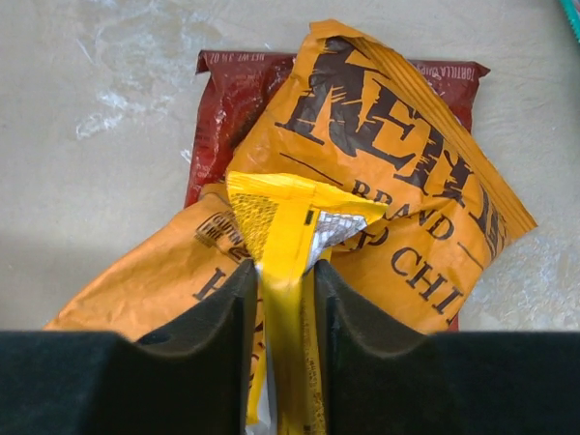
Do you think the surface at (110,221) or the yellow packet seen at (282,222) is closer to the camera? Answer: In this photo, of the surface at (110,221) and the yellow packet seen at (282,222), the one closer to the camera is the yellow packet seen at (282,222).
closer to camera: the surface at (207,360) or the surface at (222,116)? Answer: For the surface at (207,360) versus the surface at (222,116), closer to the camera is the surface at (207,360).
what's the real distance the surface at (450,320) to the yellow packet seen at (282,222) Answer: In the real scene, the surface at (450,320) and the yellow packet seen at (282,222) are separated by 7.9 centimetres, point to point.
Estimate the distance that separates the surface at (322,27) and the surface at (207,360). Answer: The distance of the surface at (322,27) from the surface at (207,360) is about 16.9 centimetres.
Estimate the camera's range to the surface at (450,320). Answer: From the viewpoint of this photo, the surface at (450,320) is 15.2 centimetres away.
What distance separates the surface at (110,221) from the surface at (222,116)? Answer: The surface at (222,116) lies at a distance from the surface at (110,221) of about 10.8 centimetres.
Report the depth value at the surface at (543,197). Answer: Measured from the camera, the surface at (543,197) is 23.2 centimetres away.
